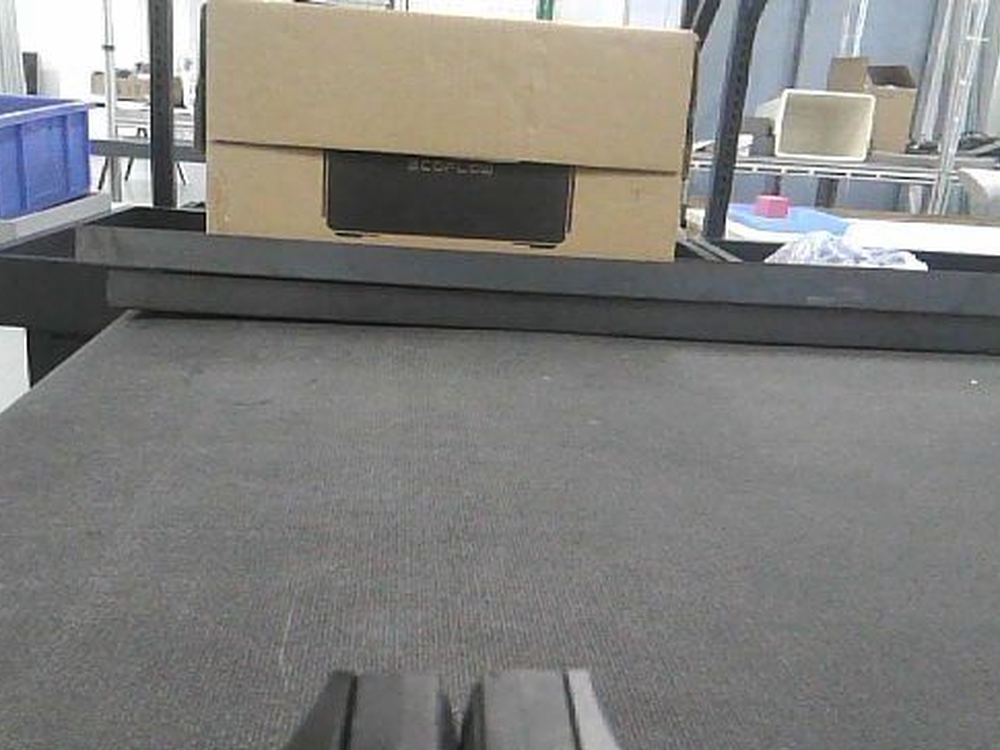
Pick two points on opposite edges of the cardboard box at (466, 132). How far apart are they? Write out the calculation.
True size ~ 45.0 cm
Edges: (206, 114), (687, 148)
Size in the image = sqrt((687 - 206)**2 + (148 - 114)**2) = 482 px
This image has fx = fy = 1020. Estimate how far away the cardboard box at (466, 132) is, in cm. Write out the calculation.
Distance from the camera = focal length * true size / size in the image = 1020 * 45.0 / 482 = 95.2 cm
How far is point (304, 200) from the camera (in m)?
0.954
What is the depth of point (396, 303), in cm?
96.5
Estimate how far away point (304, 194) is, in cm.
95.2
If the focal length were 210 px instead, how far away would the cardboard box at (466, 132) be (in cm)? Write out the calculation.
Distance from the camera = focal length * true size / size in the image = 210 * 45.0 / 482 = 19.6 cm
